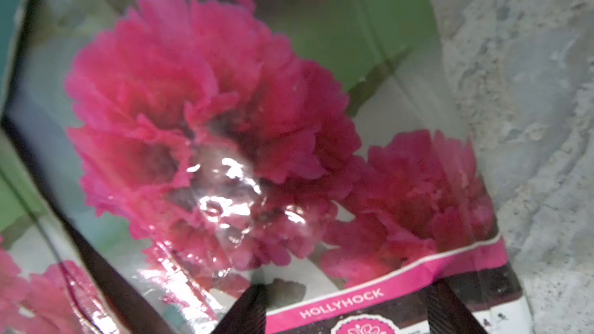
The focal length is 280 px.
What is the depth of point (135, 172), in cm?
7.9
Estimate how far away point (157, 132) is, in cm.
7.4
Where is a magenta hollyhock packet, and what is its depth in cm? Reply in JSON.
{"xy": [235, 120], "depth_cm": 7.2}
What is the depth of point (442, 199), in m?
0.080
